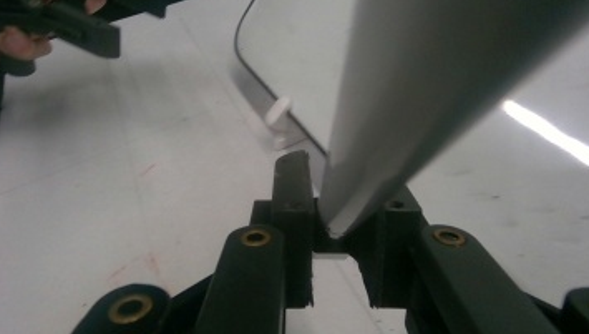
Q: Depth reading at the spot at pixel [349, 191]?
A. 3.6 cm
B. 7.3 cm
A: B.
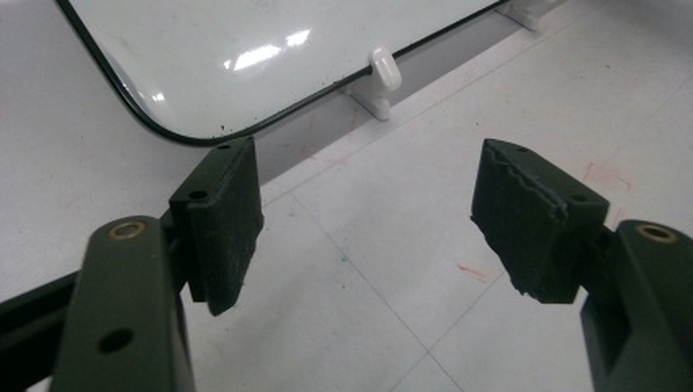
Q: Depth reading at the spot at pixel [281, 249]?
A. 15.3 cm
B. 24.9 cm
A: A.
